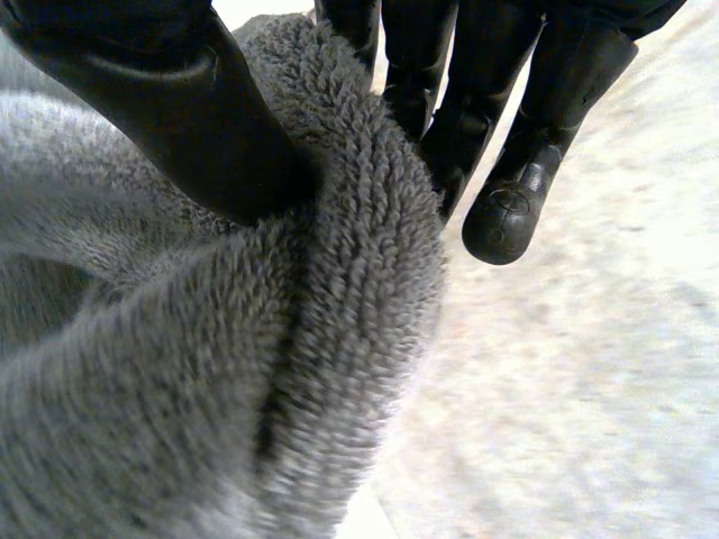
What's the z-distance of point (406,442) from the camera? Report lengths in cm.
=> 72.5
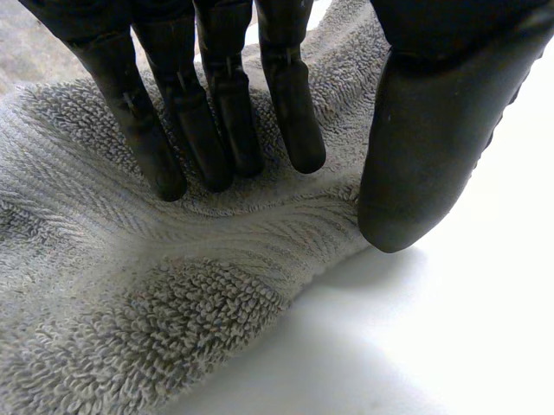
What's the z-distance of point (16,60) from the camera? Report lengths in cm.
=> 53.8
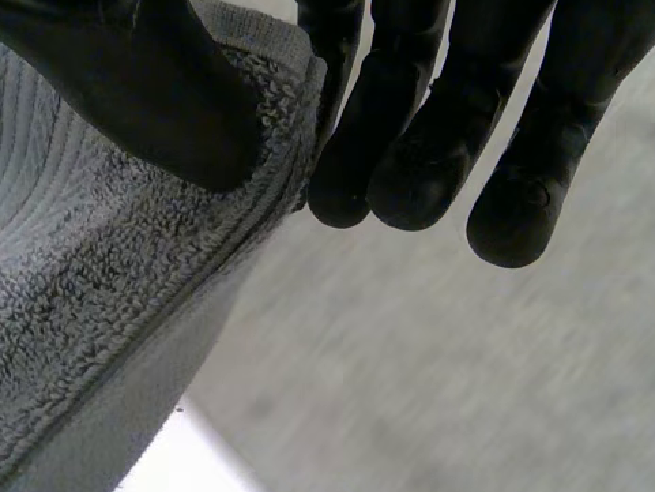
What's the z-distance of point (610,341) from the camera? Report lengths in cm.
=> 50.8
